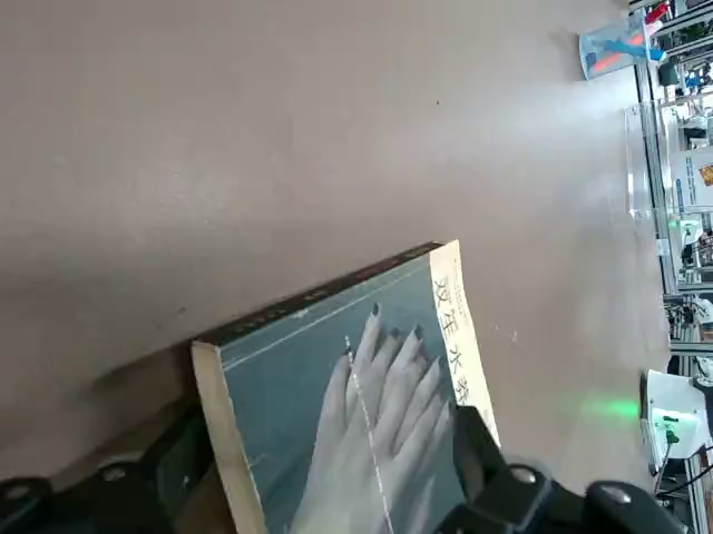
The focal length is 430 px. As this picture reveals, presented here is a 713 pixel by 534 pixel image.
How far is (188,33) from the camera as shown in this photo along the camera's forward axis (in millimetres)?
170

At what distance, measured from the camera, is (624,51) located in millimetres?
745

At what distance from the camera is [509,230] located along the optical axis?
1.389 feet

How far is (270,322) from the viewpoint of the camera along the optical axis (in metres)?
0.152

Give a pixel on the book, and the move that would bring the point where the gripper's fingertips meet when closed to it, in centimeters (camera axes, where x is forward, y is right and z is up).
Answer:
(357, 389), offset (3.2, 0.8, 0.0)

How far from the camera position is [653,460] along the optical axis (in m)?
0.966

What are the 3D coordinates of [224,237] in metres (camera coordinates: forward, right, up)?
(0.175, -0.054, 0.015)

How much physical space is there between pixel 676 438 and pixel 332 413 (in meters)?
1.093

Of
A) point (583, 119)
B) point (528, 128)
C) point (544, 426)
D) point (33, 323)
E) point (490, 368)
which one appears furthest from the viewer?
point (583, 119)

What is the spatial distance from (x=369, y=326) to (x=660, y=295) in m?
1.617

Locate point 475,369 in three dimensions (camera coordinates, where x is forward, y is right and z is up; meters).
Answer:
(0.300, 0.081, -0.067)

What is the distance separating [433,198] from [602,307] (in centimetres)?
56.8

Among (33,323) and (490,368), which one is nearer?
(33,323)

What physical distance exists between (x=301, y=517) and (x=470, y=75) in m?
0.370

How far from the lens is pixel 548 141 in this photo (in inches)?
22.10

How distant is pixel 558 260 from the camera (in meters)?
0.547

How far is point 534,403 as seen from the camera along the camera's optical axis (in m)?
0.434

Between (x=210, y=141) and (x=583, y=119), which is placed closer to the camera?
(x=210, y=141)
